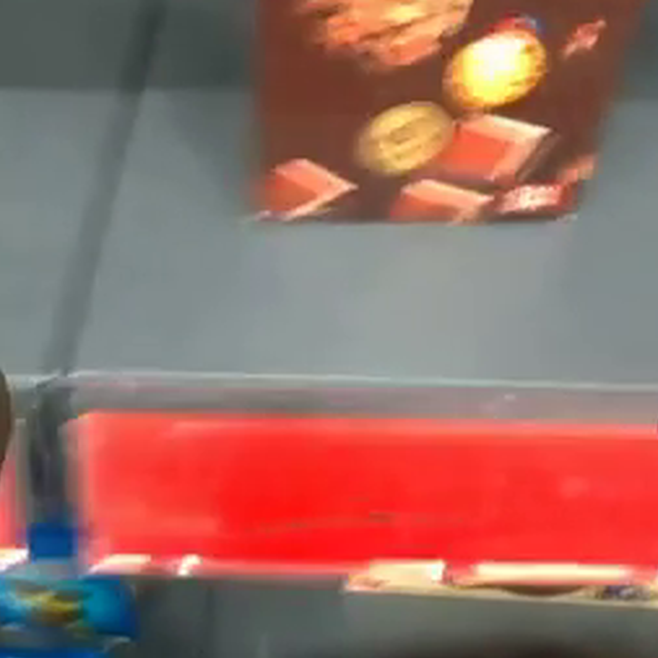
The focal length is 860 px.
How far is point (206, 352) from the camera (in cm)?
21.2
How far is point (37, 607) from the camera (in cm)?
56.6
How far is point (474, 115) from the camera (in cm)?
21.7
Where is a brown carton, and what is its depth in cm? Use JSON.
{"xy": [443, 79], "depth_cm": 20.9}
